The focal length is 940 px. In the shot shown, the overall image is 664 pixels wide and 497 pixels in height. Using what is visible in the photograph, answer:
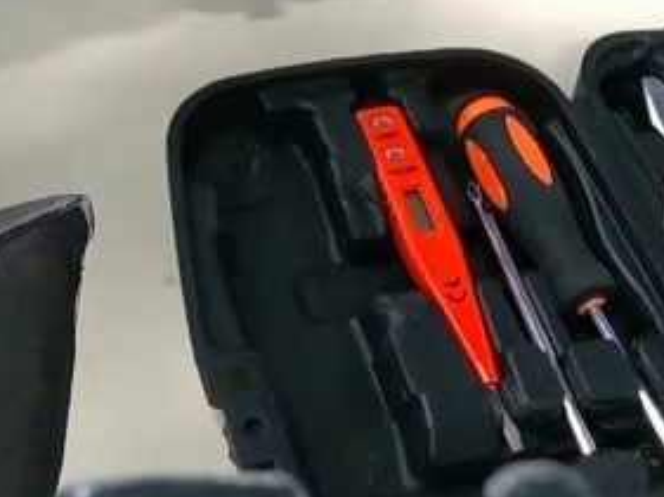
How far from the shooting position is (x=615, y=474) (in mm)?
245

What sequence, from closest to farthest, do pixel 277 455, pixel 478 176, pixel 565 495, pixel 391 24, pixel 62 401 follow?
pixel 565 495
pixel 62 401
pixel 277 455
pixel 478 176
pixel 391 24

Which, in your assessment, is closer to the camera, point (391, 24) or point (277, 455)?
point (277, 455)

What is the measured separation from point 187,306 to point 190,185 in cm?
4.9

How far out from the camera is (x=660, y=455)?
0.848 feet

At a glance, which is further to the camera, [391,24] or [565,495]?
[391,24]

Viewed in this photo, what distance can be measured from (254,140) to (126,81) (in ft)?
0.200

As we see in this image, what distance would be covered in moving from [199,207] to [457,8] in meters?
0.167

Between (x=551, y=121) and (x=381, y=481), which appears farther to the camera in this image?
(x=551, y=121)

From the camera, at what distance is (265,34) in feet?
1.195

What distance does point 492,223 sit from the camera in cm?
29.4

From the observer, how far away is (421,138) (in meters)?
0.316

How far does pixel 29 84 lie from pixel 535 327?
19.4 cm

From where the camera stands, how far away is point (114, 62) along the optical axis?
342 millimetres

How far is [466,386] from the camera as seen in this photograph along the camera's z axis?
0.259 metres

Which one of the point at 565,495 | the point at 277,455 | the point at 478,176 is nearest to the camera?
the point at 565,495

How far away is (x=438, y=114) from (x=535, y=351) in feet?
0.317

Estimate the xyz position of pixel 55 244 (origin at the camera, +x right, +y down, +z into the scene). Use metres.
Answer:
(-0.027, 0.000, 0.090)

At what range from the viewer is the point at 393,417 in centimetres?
25.6

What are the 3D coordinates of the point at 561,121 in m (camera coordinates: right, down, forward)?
(0.080, -0.044, 0.325)

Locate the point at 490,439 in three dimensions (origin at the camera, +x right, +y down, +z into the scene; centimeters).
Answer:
(4.2, 5.1, 25.4)

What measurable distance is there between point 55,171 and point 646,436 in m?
0.200

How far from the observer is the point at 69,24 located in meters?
0.350
